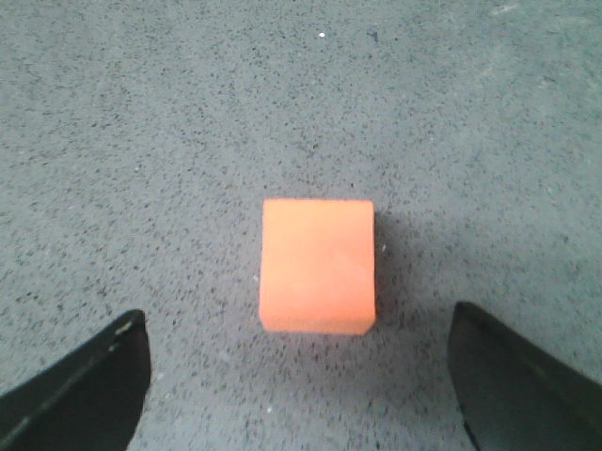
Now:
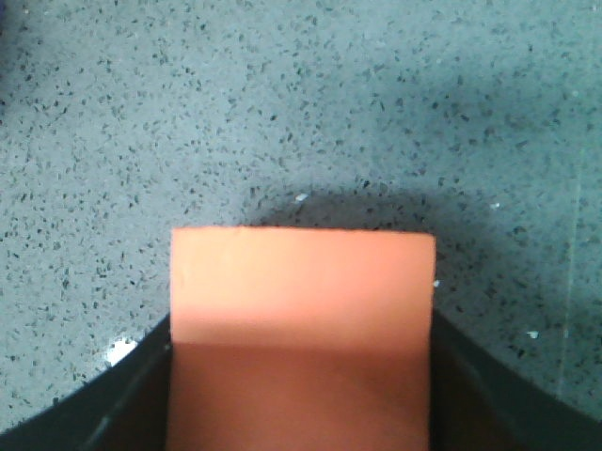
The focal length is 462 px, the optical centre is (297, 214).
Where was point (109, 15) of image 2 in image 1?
out of view
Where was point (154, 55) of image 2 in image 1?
out of view
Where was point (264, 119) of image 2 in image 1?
out of view
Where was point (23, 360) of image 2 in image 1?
out of view
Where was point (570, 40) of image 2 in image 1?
[79, 120]
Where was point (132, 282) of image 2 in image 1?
out of view
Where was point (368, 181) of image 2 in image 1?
out of view
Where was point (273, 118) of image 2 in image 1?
out of view
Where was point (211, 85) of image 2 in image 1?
out of view
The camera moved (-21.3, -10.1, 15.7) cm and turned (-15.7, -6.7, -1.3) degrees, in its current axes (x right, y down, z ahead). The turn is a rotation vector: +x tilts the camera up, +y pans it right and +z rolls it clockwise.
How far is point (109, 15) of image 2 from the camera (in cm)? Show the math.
Same point in image 1: out of view, so can't triangulate
Depth by eye ≈ 18.4 cm
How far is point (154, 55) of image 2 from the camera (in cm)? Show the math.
Same point in image 1: out of view, so can't triangulate
Depth by eye ≈ 18.1 cm
